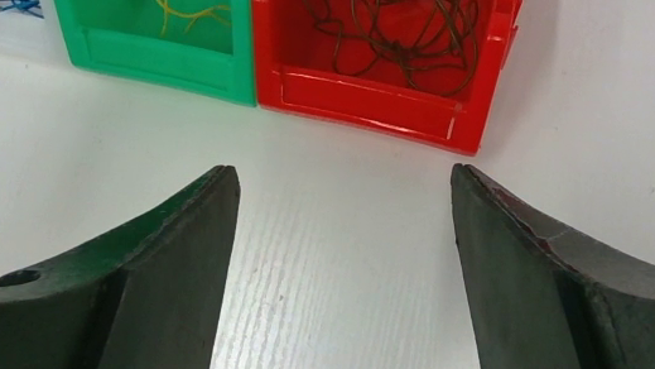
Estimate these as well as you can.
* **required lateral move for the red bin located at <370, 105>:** Right.
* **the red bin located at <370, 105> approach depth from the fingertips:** 96 millimeters.
